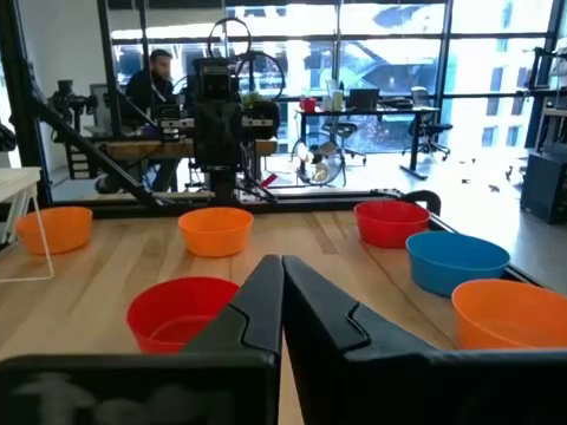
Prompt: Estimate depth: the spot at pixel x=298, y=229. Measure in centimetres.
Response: 69.7 cm.

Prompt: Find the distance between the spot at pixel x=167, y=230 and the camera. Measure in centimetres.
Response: 68.6 cm.

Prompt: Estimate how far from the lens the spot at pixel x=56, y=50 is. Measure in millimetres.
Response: 3817 mm.

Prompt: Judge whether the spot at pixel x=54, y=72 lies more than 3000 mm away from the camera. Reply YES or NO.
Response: YES.

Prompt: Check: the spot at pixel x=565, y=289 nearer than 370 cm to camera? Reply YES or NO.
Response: YES.

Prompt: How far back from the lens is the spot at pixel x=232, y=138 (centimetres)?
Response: 59.8 cm.

